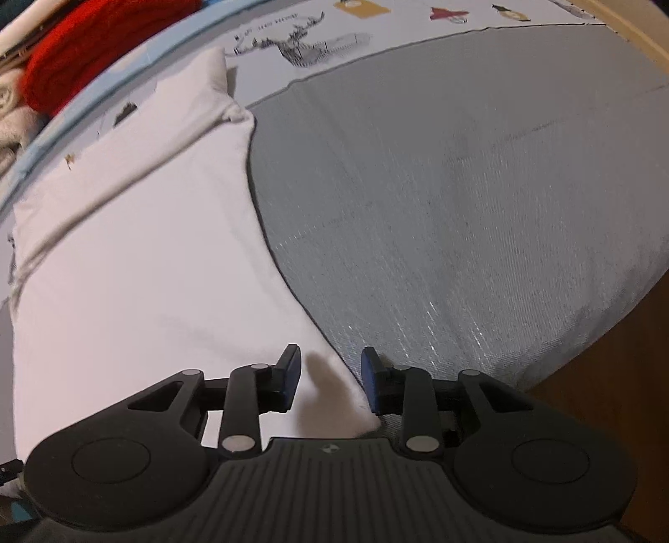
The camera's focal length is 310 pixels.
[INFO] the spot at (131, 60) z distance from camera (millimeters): 496
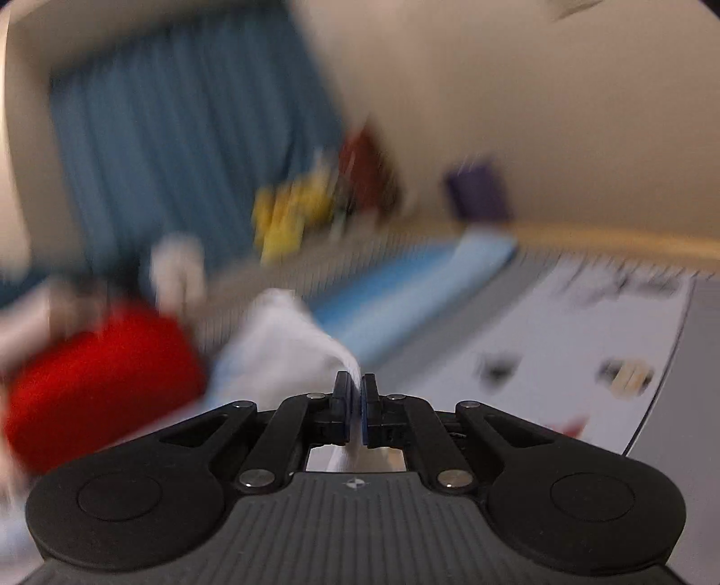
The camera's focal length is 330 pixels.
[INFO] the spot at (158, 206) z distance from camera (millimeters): 1564
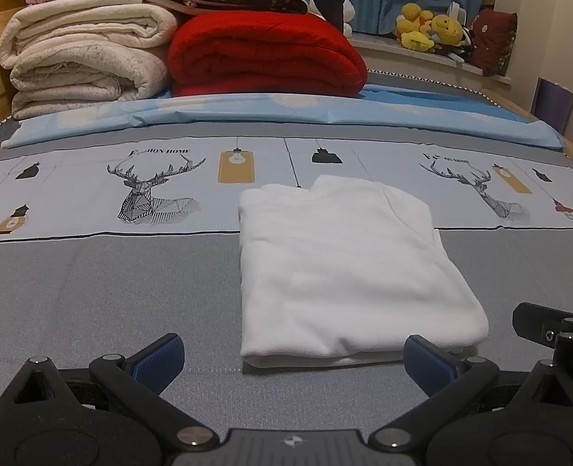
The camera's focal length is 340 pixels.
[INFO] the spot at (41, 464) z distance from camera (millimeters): 38
